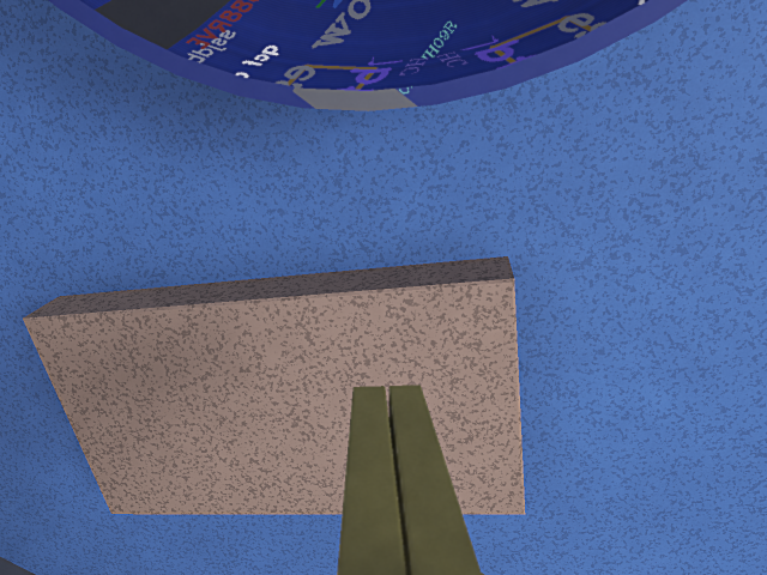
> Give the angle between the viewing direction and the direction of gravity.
Approx. 25 deg.
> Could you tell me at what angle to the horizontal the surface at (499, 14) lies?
Approx. 53 deg.
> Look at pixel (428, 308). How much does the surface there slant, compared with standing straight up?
Approx. 90 deg.
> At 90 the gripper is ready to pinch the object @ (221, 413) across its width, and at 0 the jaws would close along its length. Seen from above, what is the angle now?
Approx. 8 deg.
